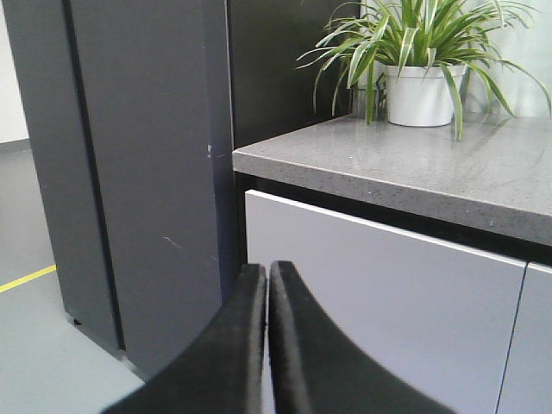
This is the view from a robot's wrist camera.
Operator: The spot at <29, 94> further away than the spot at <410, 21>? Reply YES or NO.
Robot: YES.
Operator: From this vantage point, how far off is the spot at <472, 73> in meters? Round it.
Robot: 1.1m, roughly.
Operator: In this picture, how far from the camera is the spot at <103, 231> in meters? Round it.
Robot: It's roughly 1.3m from the lens.
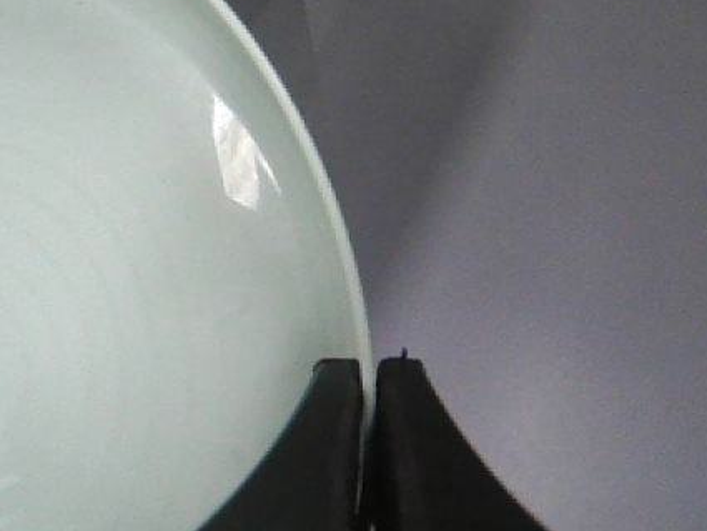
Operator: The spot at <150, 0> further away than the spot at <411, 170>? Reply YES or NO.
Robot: NO.
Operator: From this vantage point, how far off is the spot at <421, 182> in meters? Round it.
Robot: 1.0m, roughly.
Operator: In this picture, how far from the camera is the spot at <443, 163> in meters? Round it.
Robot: It's roughly 1.0m from the lens.
